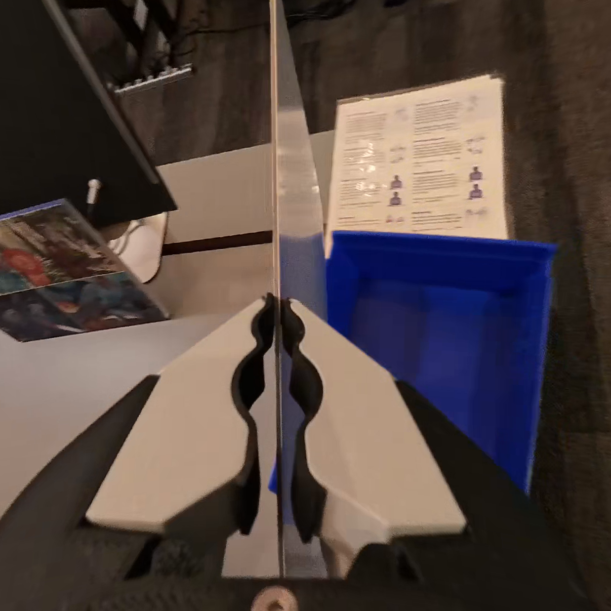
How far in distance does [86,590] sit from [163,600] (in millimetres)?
13

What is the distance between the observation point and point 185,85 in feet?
5.988

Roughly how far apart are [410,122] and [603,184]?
2.980 ft

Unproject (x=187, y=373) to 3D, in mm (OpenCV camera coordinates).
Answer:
(-29, 17, 93)

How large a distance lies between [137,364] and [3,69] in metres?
0.373

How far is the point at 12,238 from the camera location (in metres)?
0.464

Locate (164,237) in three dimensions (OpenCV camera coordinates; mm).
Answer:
(-234, -107, 648)

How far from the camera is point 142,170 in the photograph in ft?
1.423

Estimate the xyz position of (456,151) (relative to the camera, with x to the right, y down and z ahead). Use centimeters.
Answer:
(19.5, -19.9, 55.8)

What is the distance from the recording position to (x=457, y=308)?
48.4 cm

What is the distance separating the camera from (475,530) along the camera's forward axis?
62 mm

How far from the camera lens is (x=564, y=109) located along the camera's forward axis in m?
1.306

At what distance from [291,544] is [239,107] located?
1.805 meters

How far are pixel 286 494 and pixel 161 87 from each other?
213.3cm

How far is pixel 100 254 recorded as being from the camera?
0.482 meters

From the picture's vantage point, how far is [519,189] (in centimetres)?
125.6

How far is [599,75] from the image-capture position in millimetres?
1313
